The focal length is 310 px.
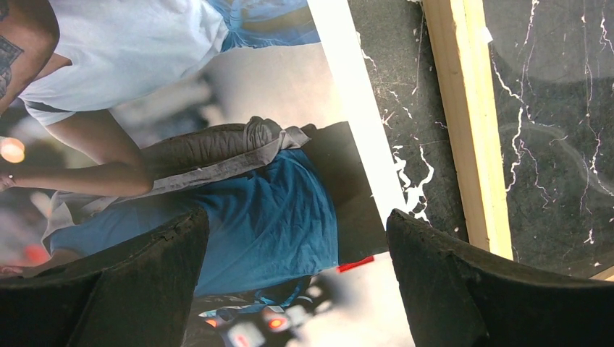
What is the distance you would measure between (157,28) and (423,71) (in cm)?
12.5

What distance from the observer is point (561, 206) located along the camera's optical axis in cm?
21.7

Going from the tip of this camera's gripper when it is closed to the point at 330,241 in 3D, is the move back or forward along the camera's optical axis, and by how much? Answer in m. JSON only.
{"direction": "forward", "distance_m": 0.032}

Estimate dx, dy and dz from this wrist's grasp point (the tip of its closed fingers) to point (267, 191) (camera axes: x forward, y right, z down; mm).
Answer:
(12, -15, -10)

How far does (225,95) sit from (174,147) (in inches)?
1.33

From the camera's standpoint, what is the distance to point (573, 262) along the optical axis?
245mm

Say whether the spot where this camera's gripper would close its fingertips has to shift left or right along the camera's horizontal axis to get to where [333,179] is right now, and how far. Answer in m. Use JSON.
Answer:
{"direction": "right", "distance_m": 0.019}

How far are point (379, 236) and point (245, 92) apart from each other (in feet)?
0.370

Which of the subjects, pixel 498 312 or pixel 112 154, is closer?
pixel 498 312

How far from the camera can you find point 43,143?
130mm

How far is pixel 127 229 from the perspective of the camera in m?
0.153

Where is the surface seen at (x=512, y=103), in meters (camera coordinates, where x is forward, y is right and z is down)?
(0.177, 0.121, -0.042)

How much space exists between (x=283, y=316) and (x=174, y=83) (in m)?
0.148

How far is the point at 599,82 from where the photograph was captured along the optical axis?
184 mm

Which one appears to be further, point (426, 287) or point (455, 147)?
point (455, 147)

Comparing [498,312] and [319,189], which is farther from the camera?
[319,189]

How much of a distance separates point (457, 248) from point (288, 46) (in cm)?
10.4

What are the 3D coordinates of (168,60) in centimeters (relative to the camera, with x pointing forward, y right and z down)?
(12.9, -5.5, -4.8)

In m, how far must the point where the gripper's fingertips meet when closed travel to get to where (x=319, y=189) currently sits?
0.024

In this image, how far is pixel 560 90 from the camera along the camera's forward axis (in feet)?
0.592

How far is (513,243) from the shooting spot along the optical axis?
0.725 feet

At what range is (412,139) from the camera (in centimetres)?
17.2

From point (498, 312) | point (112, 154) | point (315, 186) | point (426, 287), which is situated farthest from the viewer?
point (315, 186)

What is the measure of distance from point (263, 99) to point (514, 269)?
113mm

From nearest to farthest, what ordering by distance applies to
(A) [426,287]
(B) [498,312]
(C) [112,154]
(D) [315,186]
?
(B) [498,312]
(A) [426,287]
(C) [112,154]
(D) [315,186]

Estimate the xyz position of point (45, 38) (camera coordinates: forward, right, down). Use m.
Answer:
(0.117, -0.097, -0.052)

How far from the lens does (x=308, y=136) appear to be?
154 mm
